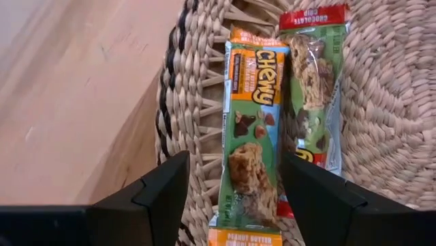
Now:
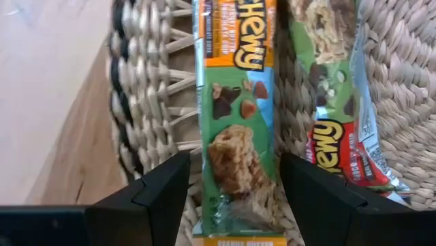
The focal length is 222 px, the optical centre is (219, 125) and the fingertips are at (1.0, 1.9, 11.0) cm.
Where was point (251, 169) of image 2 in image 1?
[259, 176]
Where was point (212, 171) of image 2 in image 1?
[229, 176]
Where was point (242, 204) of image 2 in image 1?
[250, 203]
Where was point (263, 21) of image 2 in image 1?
[274, 72]
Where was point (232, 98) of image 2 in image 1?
[249, 123]
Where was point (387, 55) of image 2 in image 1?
[364, 101]
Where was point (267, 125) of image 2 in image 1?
[272, 145]
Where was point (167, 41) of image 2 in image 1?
[203, 78]
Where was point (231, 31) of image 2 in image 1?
[252, 76]
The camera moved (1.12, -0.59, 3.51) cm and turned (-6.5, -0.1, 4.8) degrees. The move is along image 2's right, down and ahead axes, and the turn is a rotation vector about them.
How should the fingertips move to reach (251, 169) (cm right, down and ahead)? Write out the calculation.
Match in image 1: (259, 176)
Lens distortion: small
Without the rotation = (259, 176) rotated by (6.5, 0.1, -4.8) degrees = (262, 147)
Disparity in y = 147 - 169 = -22 px
Pixels from centre = 147 - 125 = 22 px
Depth = (focal length * move down - pixels from centre * move ahead) / disparity = (222 * (-0.59) - 22 * 3.51) / (-22) = (-130.98 - 77.22) / (-22) = -208.2 / (-22) = 9.5 cm
Right of the camera = (x - centre x) * depth / focal length = (251 - 219) * 9.5 / 222 = 1.4 cm
Down from the camera = (y - centre y) * depth / focal length = (169 - 125) * 9.5 / 222 = 1.9 cm
Offset = (right, down, depth) - fingertips = (1.4, 1.9, 9.5) - (1.0, 1.9, 11.0) = (0.4, 0.0, -1.5) cm
If I closed now, would that point be between the fingertips? yes
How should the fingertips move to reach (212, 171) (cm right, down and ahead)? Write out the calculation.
Match in image 1: (229, 176)
Lens distortion: small
Without the rotation = (229, 176) rotated by (6.5, 0.1, -4.8) degrees = (232, 149)
Disparity in y = 149 - 171 = -22 px
Pixels from centre = 149 - 125 = 24 px
Depth = (focal length * move down - pixels from centre * move ahead) / disparity = (222 * (-0.59) - 24 * 3.51) / (-22) = (-130.98 - 84.24) / (-22) = -215.22 / (-22) = 9.8 cm
Right of the camera = (x - centre x) * depth / focal length = (212 - 219) * 9.8 / 222 = -0.3 cm
Down from the camera = (y - centre y) * depth / focal length = (171 - 125) * 9.8 / 222 = 2.0 cm
Offset = (right, down, depth) - fingertips = (-0.3, 2.0, 9.8) - (1.0, 1.9, 11.0) = (-1.3, 0.1, -1.2) cm
If I closed now, would that point be between the fingertips? yes
